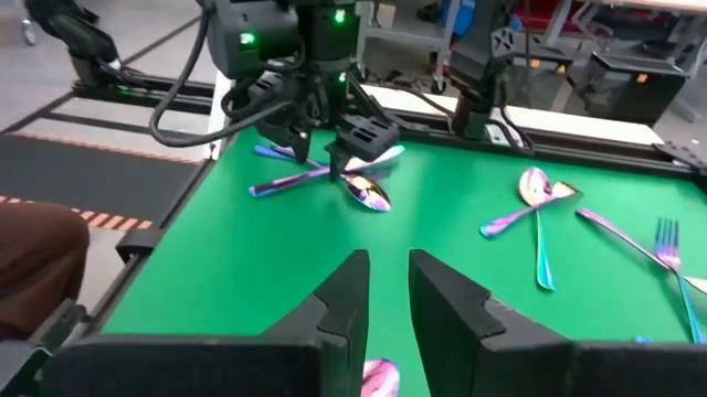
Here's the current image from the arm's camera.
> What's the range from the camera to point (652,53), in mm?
2667 mm
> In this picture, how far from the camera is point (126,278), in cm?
34.3 cm
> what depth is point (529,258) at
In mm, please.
406 mm
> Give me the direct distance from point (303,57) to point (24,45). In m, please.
3.648 m
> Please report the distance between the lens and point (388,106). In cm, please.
61.8 cm
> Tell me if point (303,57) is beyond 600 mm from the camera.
No
